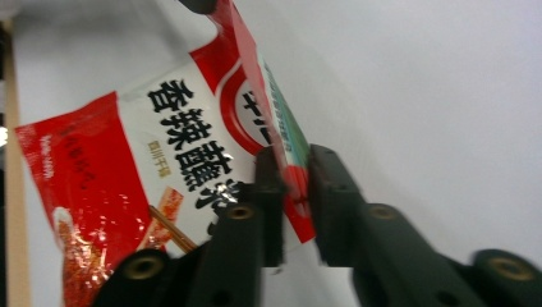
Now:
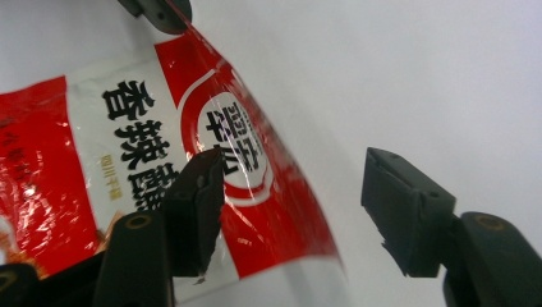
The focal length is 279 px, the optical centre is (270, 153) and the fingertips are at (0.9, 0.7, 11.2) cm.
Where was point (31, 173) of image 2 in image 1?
[88, 166]
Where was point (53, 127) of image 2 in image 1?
[106, 127]
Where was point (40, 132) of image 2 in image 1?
[95, 133]
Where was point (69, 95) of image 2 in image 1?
[120, 102]
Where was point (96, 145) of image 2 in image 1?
[144, 134]
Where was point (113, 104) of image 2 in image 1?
[157, 100]
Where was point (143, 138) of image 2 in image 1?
[187, 124]
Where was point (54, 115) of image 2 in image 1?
[107, 119]
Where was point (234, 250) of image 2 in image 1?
[292, 218]
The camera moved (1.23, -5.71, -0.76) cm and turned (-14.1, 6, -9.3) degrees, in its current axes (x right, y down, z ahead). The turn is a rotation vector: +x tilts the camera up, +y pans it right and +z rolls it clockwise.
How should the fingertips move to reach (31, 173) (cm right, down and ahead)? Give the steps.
Match in image 1: (88, 166)
Lens distortion: small
Corrected for the turn = (88, 166) rotated by (14.1, -6, 9.3) degrees = (42, 59)
Disparity in y = 59 - 173 = -114 px
Pixels from centre = 59 - 153 = -94 px
Depth = (focal length × move down - pixels from centre × move ahead) / disparity = (279 × (-5.71) - (-94) × (-0.76)) / (-114) = (-1593.09 - 71.44) / (-114) = -1664.53 / (-114) = 14.6 cm
Right of the camera ≈ -12.7 cm
Down from the camera ≈ 1.1 cm
Offset = (right, down, depth) - fingertips = (-12.7, 1.1, 14.6) - (0.9, 0.7, 11.2) = (-13.6, 0.4, 3.4) cm
Between the fingers? no
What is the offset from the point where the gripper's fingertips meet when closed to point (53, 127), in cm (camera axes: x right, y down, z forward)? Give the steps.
Match in image 1: (106, 127)
Lens distortion: small
Corrected for the turn = (106, 127) rotated by (14.1, -6, 9.3) degrees = (64, 16)
Disparity in y = 16 - 127 = -111 px
Pixels from centre = 16 - 153 = -137 px
Depth = (focal length × move down - pixels from centre × move ahead) / disparity = (279 × (-5.71) - (-137) × (-0.76)) / (-111) = (-1593.09 - 104.12) / (-111) = -1697.21 / (-111) = 15.3 cm
Right of the camera ≈ -12.1 cm
Down from the camera ≈ -1.4 cm
Offset = (right, down, depth) - fingertips = (-12.1, -1.4, 15.3) - (0.9, 0.7, 11.2) = (-13.0, -2.1, 4.1) cm
Between the fingers? no
